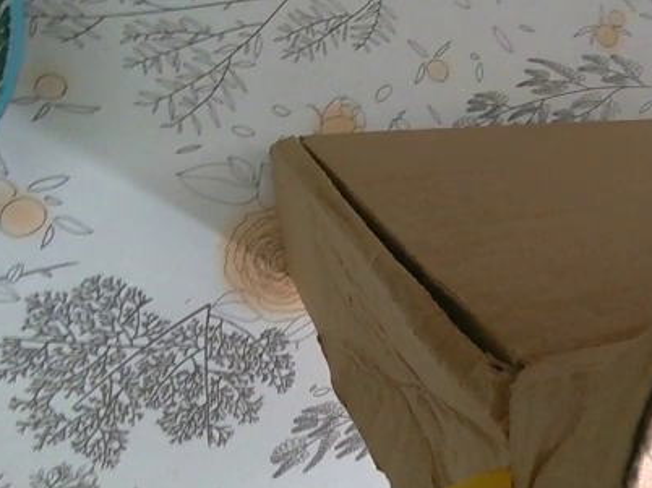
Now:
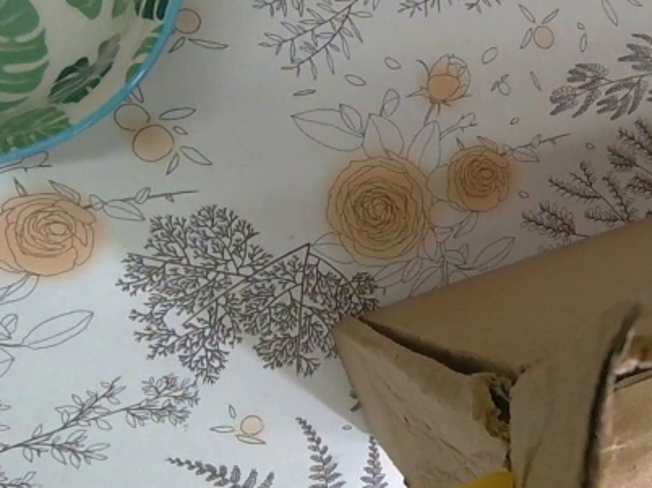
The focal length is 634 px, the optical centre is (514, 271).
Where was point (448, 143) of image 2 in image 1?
hidden
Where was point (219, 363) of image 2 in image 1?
[119, 445]
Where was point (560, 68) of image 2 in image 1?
[458, 100]
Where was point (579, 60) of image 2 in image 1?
[477, 90]
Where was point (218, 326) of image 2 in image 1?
[114, 404]
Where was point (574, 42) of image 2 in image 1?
[470, 73]
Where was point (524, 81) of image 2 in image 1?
[423, 116]
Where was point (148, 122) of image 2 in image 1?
[15, 195]
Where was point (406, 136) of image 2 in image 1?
hidden
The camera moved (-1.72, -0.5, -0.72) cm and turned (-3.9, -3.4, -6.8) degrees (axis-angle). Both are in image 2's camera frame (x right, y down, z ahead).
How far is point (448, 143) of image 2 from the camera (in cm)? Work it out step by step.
Same point in image 1: hidden, so can't triangulate
Estimated depth ≈ 24.7 cm
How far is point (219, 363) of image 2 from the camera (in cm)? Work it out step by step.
Same point in image 1: (119, 445)
Lens distortion: small
With the camera's turn undone = (119, 445) rotated by (3.9, 3.4, 6.8) degrees = (160, 351)
Disparity in x = 160 - 219 = -59 px
Pixels from centre = 160 - 514 = -354 px
Depth = (focal length * move right - pixels from centre * move ahead) / disparity = (634 * (-1.72) - (-354) * (-0.72)) / (-59) = (-1090.48 - 254.88) / (-59) = -1345.36 / (-59) = 22.8 cm
